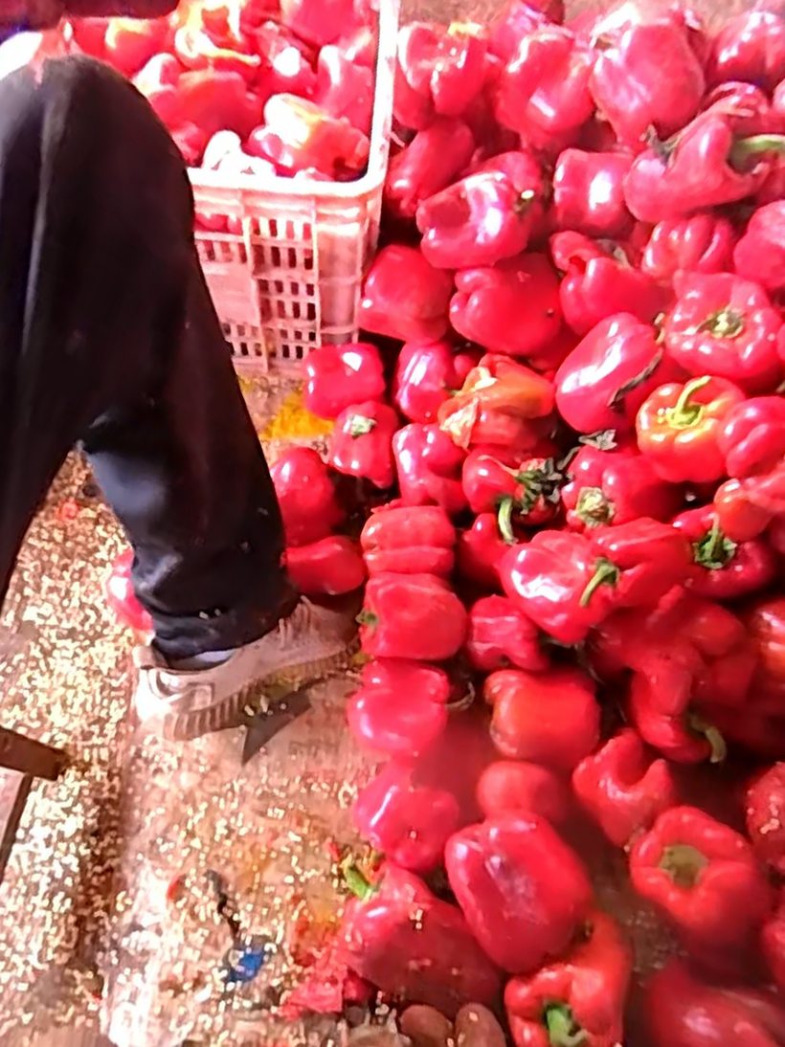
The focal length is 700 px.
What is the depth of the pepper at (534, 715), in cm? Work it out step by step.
Opposite edges: (490, 719), (601, 719)
Real size ≈ 10.2 cm
Apparent size = 601 - 490 = 111 px
Depth = focal length × real size / apparent size = 700 × 10.2 / 111 = 64.3 cm
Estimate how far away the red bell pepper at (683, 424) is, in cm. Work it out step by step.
Opposite edges: (644, 401), (742, 401)
Real size ≈ 8.7 cm
Apparent size = 742 - 644 = 98 px
Depth = focal length × real size / apparent size = 700 × 8.7 / 98 = 62.1 cm
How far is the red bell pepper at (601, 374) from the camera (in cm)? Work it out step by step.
Opposite edges: (633, 316), (574, 430)
Real size ≈ 12.5 cm
Apparent size = √((633 - 574)² + (430 - 316)²) = 128 px
Depth = focal length × real size / apparent size = 700 × 12.5 / 128 = 68.4 cm
